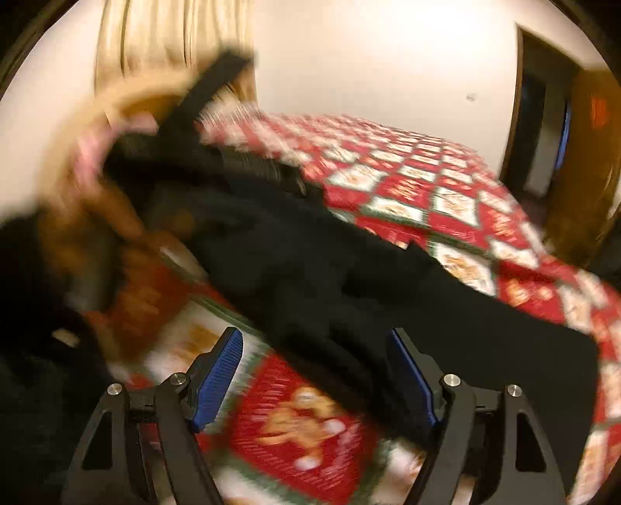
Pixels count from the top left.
Depth comparison between the spot at 376,102 and the spot at 386,415: which is farther? Use a full sentence. Answer: Of the pair the spot at 376,102 and the spot at 386,415, the one farther out is the spot at 376,102.
Depth reading at the spot at 373,397 in mm? Roughly is fine. Use a full sentence. Answer: The spot at 373,397 lies at roughly 134 millimetres from the camera.
Tell me how far into the scene the spot at 310,308 sits, measured from the camera. Measure in mm. Roughly is fine. Use a full sentence. Answer: In camera coordinates, the spot at 310,308 has a depth of 178 millimetres.
From the camera's point of view, which is nearer: the spot at 449,262 or the spot at 401,464? Use a full sentence. Answer: Looking at the spot at 449,262 and the spot at 401,464, what sits nearer the lens is the spot at 401,464.
